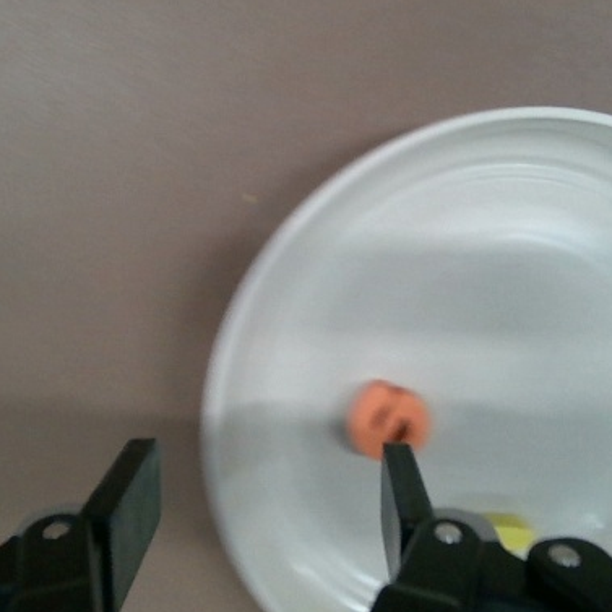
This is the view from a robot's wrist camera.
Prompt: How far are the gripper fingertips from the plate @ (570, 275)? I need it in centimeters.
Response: around 11.9cm

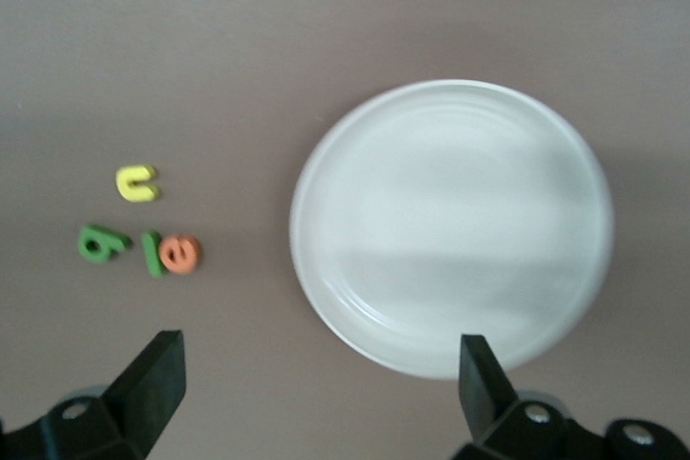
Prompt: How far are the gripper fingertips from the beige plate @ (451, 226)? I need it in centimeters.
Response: around 17.0cm

